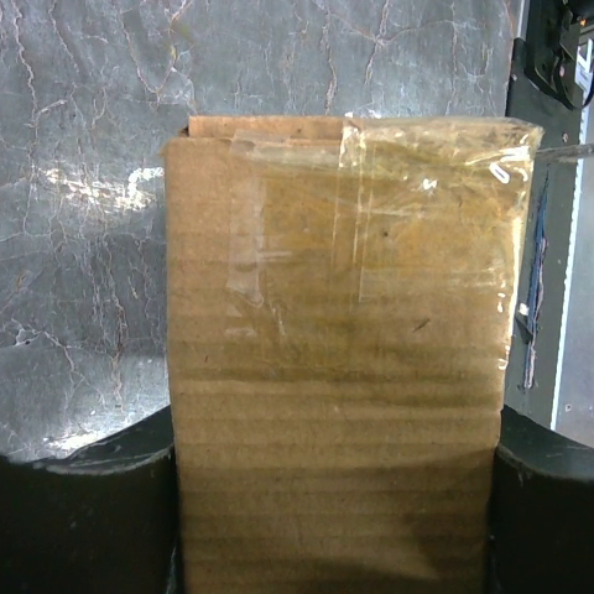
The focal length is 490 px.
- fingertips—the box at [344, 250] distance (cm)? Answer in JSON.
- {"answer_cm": 8.6}
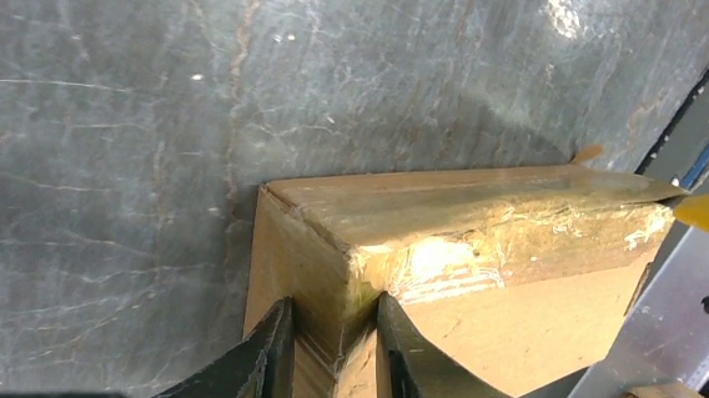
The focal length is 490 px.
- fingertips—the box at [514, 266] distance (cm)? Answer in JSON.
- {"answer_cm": 6.6}
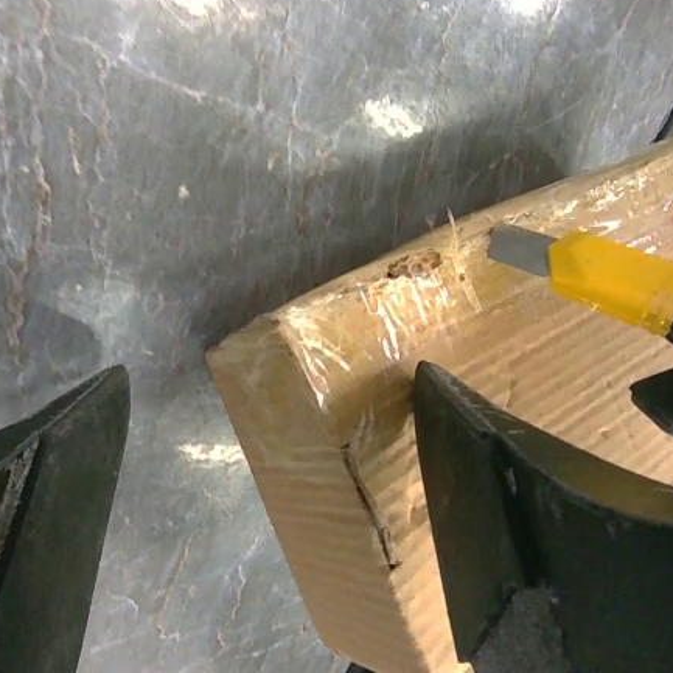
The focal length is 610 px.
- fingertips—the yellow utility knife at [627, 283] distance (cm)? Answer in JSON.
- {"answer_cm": 8.7}
